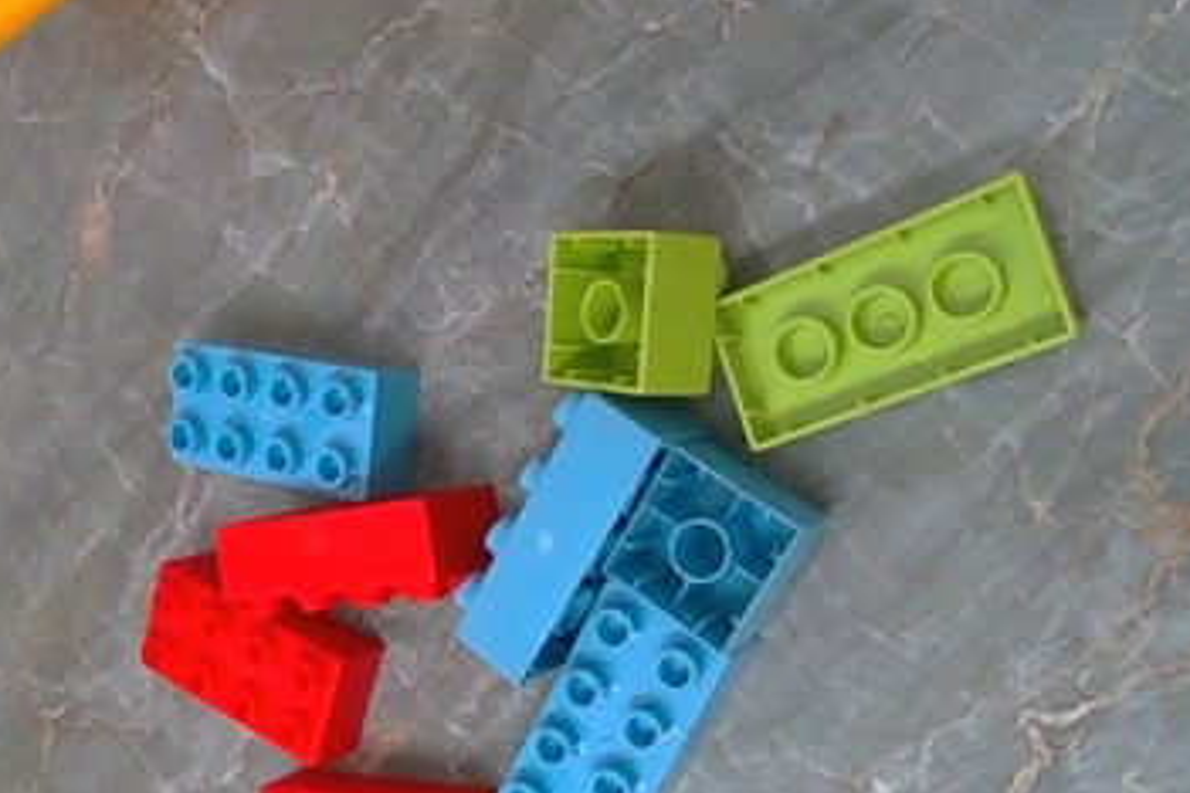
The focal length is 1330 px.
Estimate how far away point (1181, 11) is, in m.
0.231
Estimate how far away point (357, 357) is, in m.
0.337
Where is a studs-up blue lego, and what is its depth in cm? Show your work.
Location: (286, 421)
Edge pixels: (283, 485), (299, 361)
Size in pixels = sqrt((299 - 283)^2 + (485 - 361)^2) = 125 px
Actual size: about 3.1 cm
Distance = focal length * actual size / size in pixels = 1330 * 3.1 / 125 = 33.0 cm
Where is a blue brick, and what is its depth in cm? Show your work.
Location: (713, 547)
Edge pixels: (642, 498), (784, 590)
Size in pixels = sqrt((784 - 642)^2 + (590 - 498)^2) = 169 px
Actual size: about 3.5 cm
Distance = focal length * actual size / size in pixels = 1330 * 3.5 / 169 = 27.5 cm
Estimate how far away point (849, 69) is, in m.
0.262
